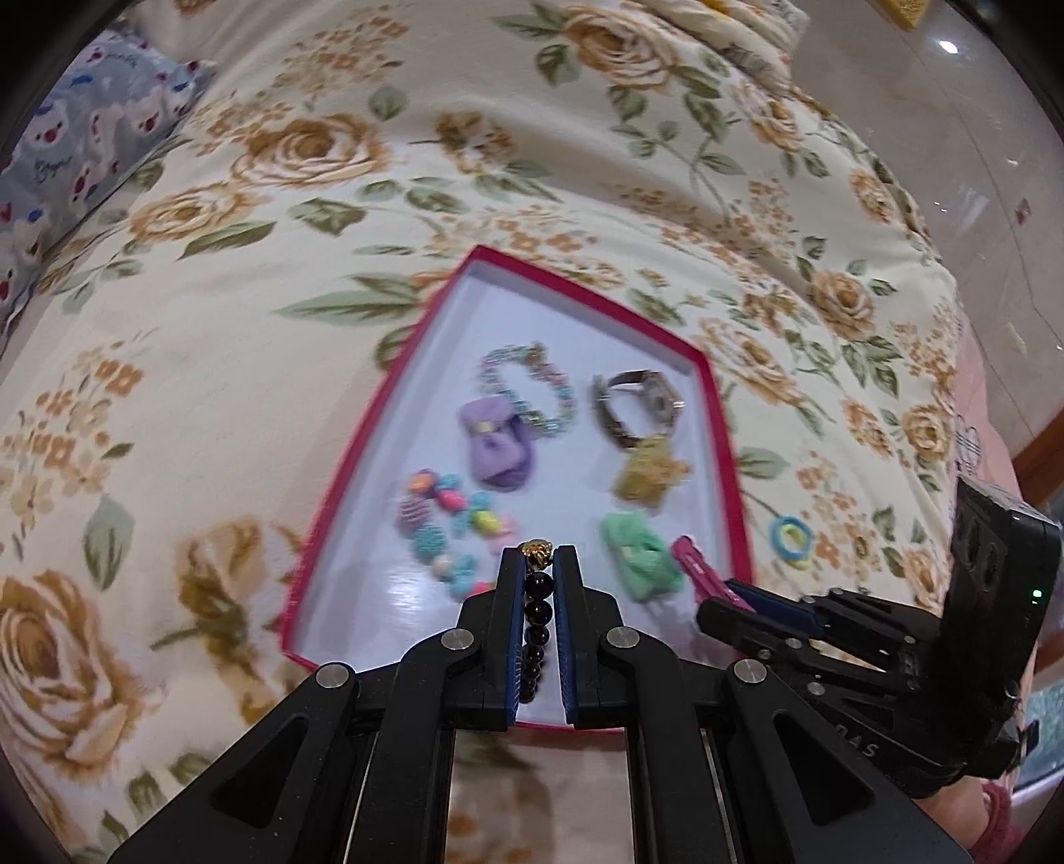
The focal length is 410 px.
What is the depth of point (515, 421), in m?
0.22
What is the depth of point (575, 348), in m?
0.29
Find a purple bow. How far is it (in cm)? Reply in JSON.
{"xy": [500, 442], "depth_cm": 20.0}
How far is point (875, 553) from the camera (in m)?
0.30
